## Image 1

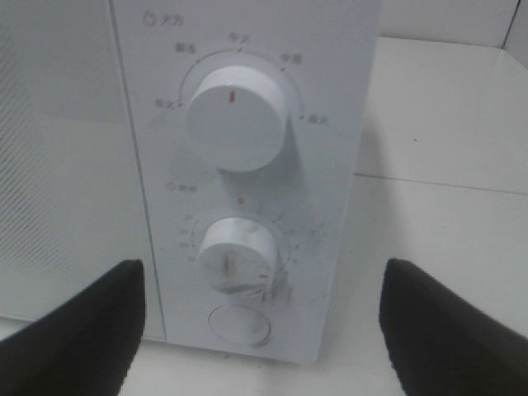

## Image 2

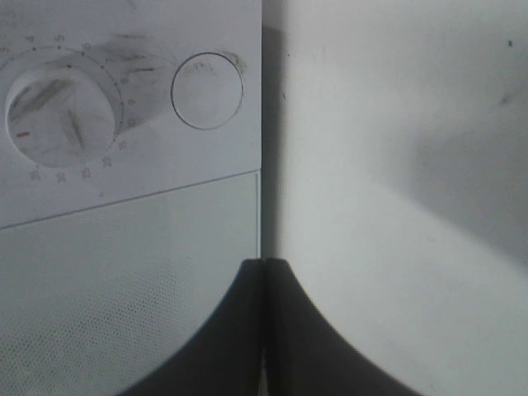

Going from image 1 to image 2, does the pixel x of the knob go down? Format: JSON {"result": "yes"}
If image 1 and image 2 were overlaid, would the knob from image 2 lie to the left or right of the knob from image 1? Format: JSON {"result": "left"}
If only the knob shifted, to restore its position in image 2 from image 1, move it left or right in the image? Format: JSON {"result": "left"}
